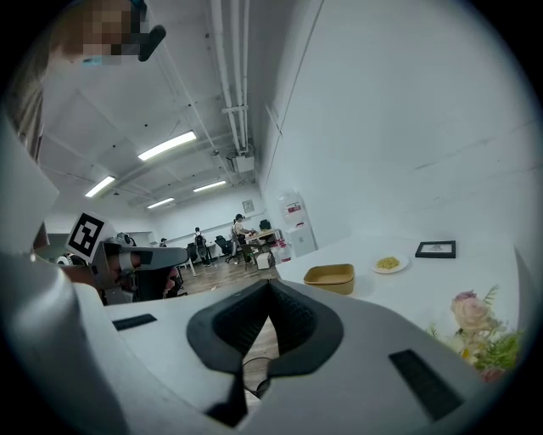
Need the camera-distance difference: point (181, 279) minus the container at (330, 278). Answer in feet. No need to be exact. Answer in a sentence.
Relative to the camera, point (181, 279) is deeper than the container at (330, 278) by 6 feet.
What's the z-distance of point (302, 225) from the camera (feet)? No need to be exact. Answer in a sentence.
From the viewpoint of this photo, point (302, 225) is 5 feet away.
